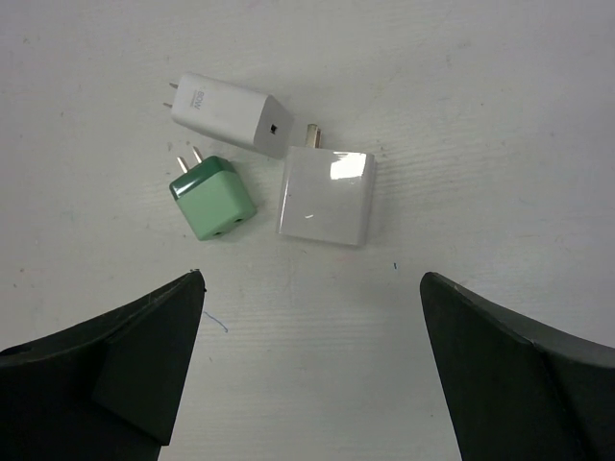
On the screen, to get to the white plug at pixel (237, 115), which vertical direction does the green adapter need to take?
up

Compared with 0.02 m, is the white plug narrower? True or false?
false

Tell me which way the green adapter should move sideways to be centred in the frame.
right

